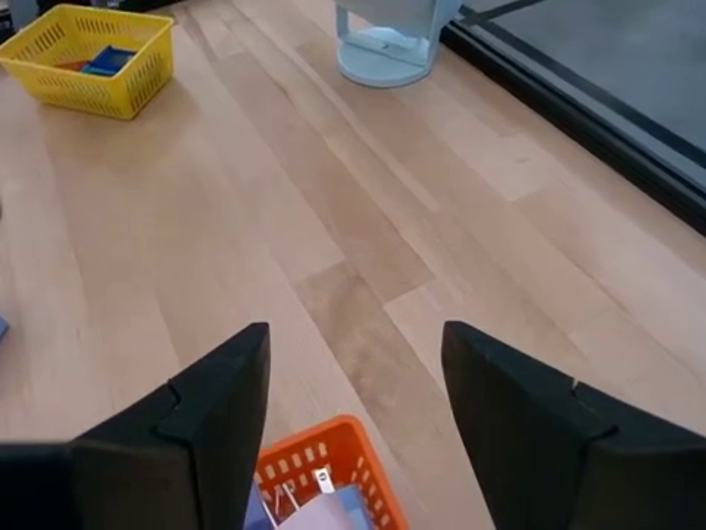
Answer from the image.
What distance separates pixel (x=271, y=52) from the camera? I'd estimate 54.0 cm.
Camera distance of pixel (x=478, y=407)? Depth: 8.9 cm.
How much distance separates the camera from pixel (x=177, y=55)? Pixel (x=177, y=55) sits about 54.2 cm away.
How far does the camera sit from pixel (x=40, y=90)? Its depth is about 46.7 cm.
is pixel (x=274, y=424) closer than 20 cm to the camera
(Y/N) N.
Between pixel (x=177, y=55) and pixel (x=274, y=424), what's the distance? ~45.5 cm
